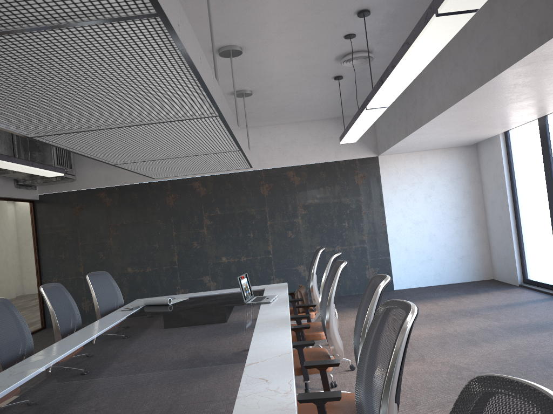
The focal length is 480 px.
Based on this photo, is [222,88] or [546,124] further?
[546,124]

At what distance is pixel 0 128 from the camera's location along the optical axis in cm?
299

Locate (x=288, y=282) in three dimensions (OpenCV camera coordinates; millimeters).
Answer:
(229, 1427, 9010)

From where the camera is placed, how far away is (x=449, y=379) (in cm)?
414

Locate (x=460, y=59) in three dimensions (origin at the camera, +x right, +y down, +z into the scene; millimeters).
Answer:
(1827, -1463, 4743)

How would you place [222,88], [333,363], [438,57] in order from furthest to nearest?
[222,88]
[438,57]
[333,363]

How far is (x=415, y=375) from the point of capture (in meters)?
4.32

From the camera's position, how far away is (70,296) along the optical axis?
16.1ft

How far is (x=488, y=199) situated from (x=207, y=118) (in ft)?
22.8

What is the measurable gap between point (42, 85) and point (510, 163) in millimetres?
7546

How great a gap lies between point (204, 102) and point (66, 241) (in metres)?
7.17

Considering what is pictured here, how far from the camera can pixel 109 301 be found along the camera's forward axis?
18.6ft

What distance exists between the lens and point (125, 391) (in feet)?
8.05

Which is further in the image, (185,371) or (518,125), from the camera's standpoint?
(518,125)

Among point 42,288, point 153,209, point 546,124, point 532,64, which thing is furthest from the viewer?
point 153,209

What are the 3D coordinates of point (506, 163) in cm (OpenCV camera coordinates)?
(387, -73, 805)

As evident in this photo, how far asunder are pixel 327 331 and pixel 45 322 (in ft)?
24.3

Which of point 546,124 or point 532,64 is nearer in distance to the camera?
point 532,64

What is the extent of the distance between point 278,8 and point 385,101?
1220mm

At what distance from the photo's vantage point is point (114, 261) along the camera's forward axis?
907 cm

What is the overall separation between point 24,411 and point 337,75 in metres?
5.25

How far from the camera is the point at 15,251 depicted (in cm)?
837

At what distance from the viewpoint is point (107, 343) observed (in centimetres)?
365
